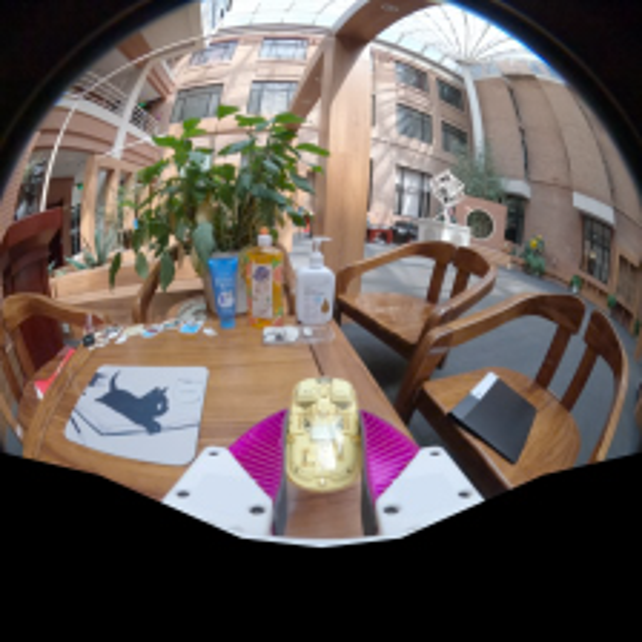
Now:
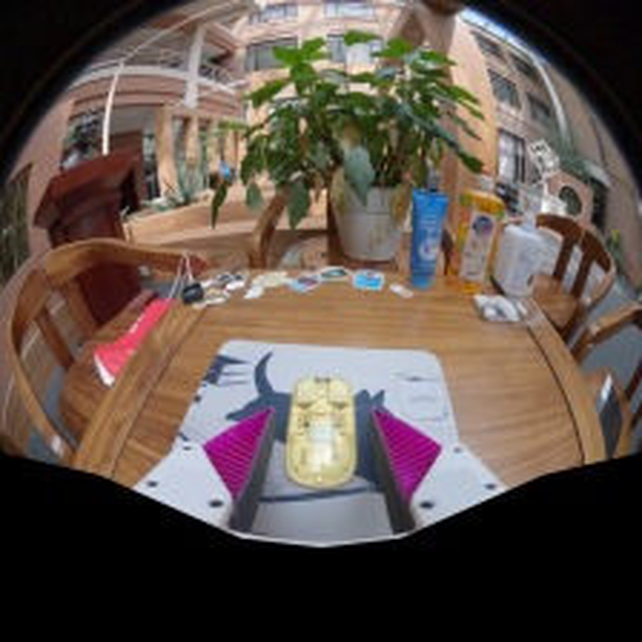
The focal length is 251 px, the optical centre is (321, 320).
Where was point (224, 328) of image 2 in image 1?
[102, 359]
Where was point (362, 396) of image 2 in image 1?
[155, 390]
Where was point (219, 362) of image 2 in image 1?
[95, 376]
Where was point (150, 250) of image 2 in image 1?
[66, 308]
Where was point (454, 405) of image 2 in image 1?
[207, 395]
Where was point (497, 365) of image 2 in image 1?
[256, 372]
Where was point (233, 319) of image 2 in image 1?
[107, 355]
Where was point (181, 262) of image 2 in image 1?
[86, 319]
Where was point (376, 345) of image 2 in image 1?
[175, 365]
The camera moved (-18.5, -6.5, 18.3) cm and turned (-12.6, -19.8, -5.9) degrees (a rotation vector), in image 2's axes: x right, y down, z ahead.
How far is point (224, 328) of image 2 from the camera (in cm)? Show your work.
Match in image 1: (102, 359)
Lens distortion: too large to triangulate
Estimated depth: about 33.0 cm
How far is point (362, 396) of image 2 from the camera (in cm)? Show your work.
Match in image 1: (155, 390)
Lens distortion: too large to triangulate
Estimated depth: about 23.5 cm
